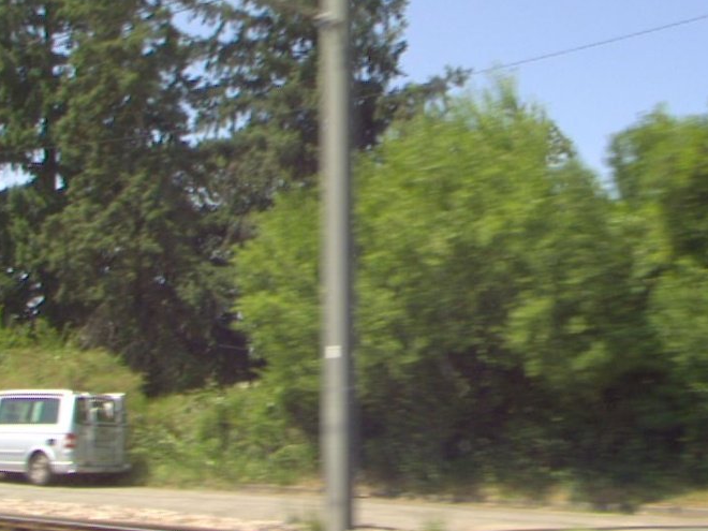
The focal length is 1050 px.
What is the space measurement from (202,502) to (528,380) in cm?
668

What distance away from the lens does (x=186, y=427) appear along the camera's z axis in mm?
24358

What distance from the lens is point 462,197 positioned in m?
17.9

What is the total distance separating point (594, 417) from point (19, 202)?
23377mm

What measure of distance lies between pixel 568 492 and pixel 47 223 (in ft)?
80.0

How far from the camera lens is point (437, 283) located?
17937mm

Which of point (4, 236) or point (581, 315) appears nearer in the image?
point (581, 315)

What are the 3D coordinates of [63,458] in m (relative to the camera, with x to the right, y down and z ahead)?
(-5.98, 3.81, 21.38)

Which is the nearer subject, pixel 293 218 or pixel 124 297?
pixel 293 218

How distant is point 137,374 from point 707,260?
1826 centimetres

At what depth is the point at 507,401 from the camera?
1990 centimetres

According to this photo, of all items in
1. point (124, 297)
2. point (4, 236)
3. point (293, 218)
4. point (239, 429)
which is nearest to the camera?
point (293, 218)

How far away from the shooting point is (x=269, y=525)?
13.2 m

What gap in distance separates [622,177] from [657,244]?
7.19 feet

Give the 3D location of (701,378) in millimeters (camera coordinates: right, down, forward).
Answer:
(5453, 1700, 16481)

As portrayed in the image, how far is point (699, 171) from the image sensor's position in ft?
54.0

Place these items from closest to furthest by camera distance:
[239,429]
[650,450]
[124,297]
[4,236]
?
[650,450] → [239,429] → [124,297] → [4,236]

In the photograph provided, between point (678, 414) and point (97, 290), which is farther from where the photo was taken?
point (97, 290)

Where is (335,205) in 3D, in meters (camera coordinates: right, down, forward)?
(-0.22, -0.68, 12.87)

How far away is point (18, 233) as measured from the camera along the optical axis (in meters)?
34.7

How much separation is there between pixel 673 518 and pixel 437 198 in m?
6.34

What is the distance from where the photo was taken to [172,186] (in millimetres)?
31003

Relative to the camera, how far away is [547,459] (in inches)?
751
